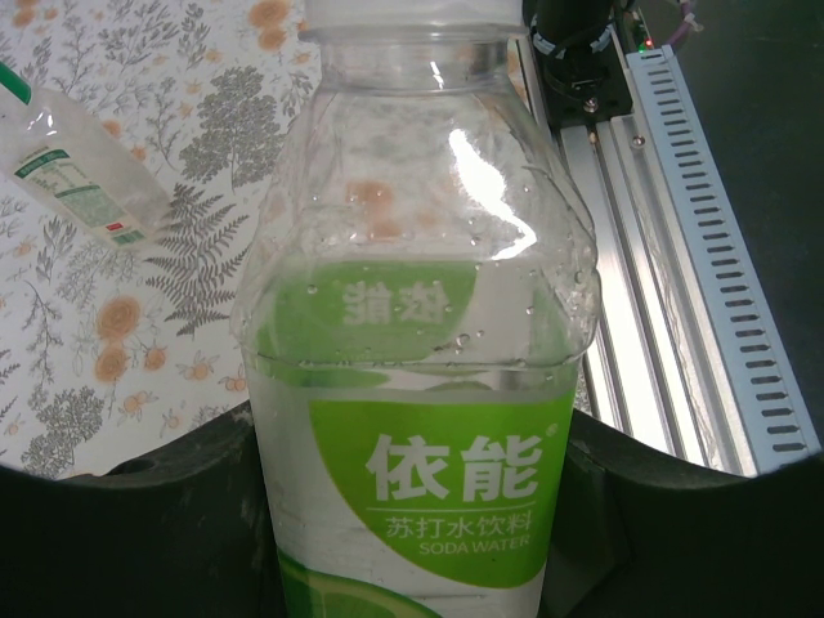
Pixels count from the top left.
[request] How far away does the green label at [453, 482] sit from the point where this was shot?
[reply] Close to 74 mm.
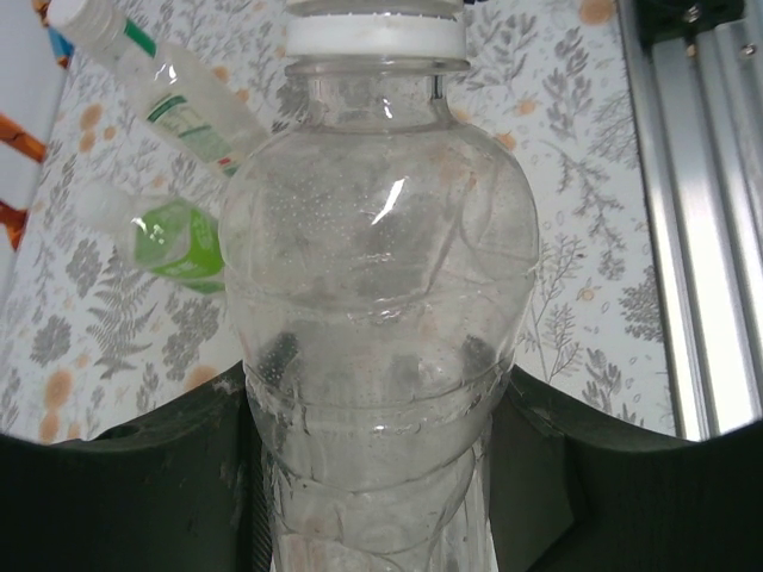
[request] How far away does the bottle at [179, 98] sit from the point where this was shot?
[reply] Close to 381 mm.
